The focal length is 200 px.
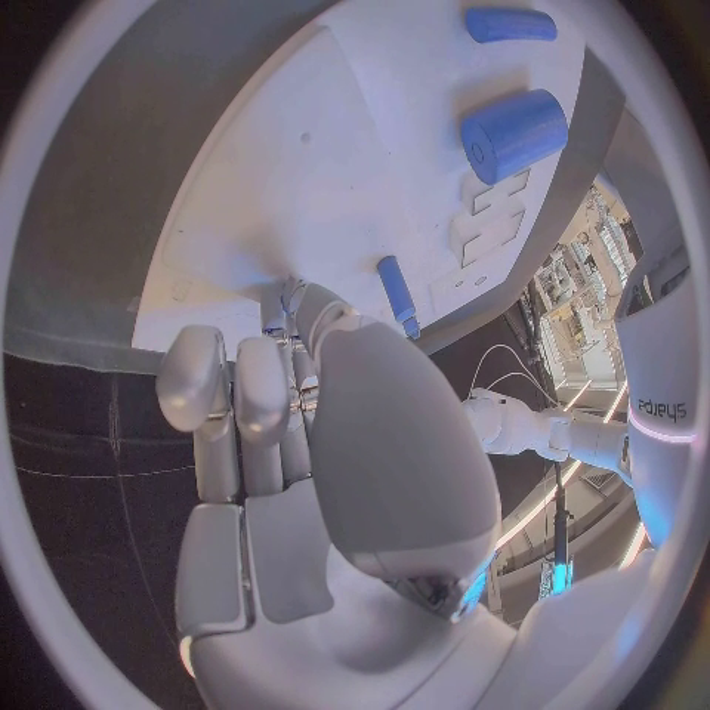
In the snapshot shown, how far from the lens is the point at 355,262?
5.97 inches

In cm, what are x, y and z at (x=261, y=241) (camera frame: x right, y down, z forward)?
(-5.0, -5.2, 10.2)

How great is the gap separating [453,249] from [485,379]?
2.324ft

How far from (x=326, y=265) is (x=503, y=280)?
1.207 feet

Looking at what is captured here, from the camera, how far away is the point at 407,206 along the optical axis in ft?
0.39

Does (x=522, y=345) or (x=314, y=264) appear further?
(x=522, y=345)

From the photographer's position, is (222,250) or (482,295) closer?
(222,250)

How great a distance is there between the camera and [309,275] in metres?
0.14

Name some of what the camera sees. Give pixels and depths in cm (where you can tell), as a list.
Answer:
- cylinder (515,133)
- slim pin (509,24)
- standing peg (397,296): 13.7 cm

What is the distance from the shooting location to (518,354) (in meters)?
0.63

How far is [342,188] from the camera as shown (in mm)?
93

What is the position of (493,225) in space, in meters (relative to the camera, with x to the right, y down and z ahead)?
(0.121, -0.086, 0.127)

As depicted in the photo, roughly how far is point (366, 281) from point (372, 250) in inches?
1.35

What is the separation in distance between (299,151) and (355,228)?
2.34 inches

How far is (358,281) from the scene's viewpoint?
0.18m

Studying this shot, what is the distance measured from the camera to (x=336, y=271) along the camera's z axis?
152 mm

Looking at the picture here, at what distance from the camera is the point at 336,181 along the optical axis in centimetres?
8.8

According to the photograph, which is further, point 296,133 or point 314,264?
point 314,264
